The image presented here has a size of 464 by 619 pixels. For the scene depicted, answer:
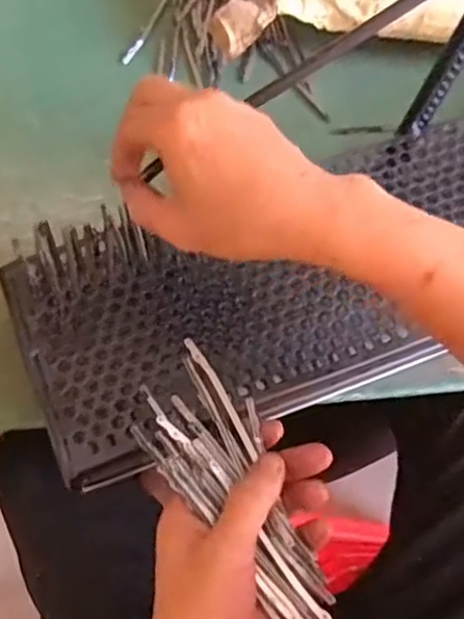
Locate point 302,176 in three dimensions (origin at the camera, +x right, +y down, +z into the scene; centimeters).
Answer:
(3.1, -6.0, 31.5)

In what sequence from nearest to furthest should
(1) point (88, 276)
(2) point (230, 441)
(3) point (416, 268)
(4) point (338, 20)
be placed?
(3) point (416, 268), (2) point (230, 441), (1) point (88, 276), (4) point (338, 20)

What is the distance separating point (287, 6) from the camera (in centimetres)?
57.0

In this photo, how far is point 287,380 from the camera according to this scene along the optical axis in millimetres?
423

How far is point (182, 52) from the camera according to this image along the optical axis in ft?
1.942

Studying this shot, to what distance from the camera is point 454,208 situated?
58.0 centimetres

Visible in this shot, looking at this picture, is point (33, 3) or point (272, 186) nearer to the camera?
point (272, 186)

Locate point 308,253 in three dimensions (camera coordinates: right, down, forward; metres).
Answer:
(0.034, -0.025, 0.315)

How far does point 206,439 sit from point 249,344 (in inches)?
3.30

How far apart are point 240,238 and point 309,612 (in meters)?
0.186

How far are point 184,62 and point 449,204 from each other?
0.253 metres

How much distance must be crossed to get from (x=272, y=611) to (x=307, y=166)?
0.710 ft

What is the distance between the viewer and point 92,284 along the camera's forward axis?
404mm

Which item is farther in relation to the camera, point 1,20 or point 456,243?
point 1,20

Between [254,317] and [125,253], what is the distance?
0.090 m

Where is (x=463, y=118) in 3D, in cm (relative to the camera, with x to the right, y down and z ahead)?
(19.8, -16.5, 61.4)

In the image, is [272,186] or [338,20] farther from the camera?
[338,20]

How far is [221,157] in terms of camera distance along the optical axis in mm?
313

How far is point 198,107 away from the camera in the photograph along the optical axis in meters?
0.317

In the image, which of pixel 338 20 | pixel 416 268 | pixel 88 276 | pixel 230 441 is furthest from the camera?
pixel 338 20

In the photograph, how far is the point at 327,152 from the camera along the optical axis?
580 millimetres

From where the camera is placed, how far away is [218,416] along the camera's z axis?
366 millimetres

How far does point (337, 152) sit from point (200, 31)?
163mm
